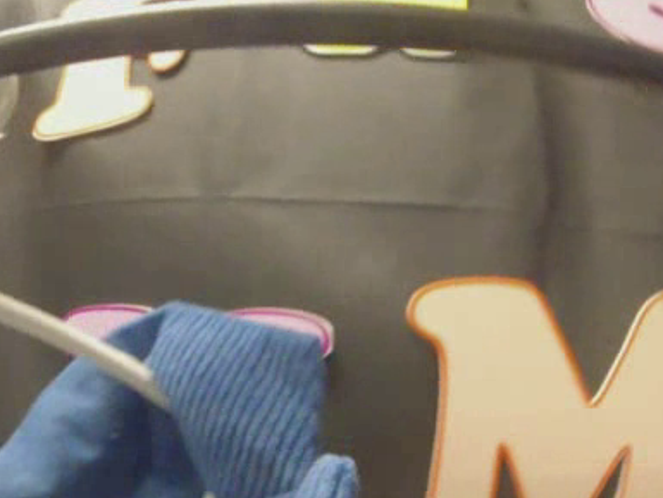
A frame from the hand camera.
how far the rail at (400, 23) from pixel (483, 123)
18.4in
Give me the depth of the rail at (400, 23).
5.5in
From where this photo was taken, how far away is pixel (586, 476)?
17.2in
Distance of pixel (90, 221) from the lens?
23.7in
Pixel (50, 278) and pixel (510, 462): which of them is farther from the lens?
Pixel (50, 278)
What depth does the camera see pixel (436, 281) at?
20.4in
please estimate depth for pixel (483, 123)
22.6in
